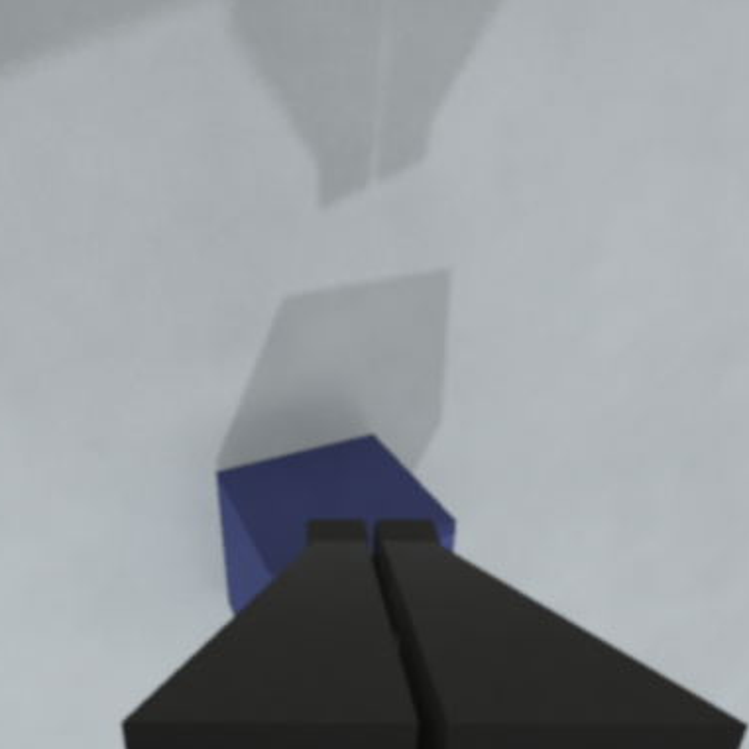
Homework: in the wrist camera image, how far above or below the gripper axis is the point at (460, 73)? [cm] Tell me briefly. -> Roughly 5.7 centimetres up.
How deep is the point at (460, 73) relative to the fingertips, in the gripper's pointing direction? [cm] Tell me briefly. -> Roughly 4.9 centimetres ahead of the tips.
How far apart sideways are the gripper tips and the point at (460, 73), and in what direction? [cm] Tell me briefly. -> My estimate is 1.7 centimetres right.
